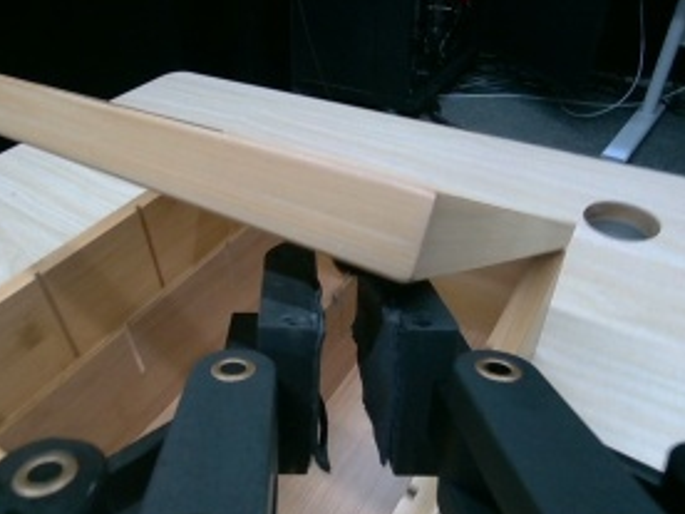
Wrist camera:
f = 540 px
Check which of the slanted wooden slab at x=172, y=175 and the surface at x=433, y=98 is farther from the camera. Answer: The surface at x=433, y=98
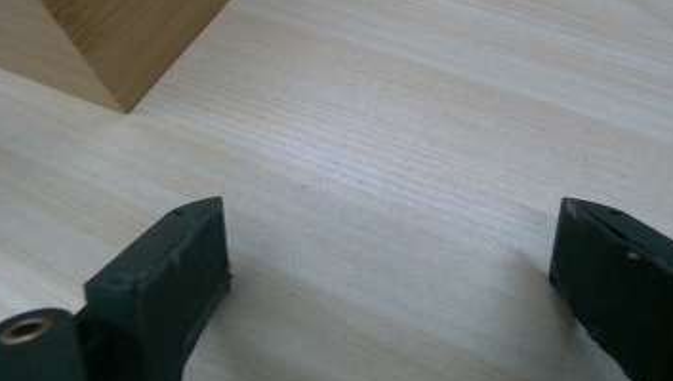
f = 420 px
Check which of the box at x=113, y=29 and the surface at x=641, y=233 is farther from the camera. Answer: The box at x=113, y=29
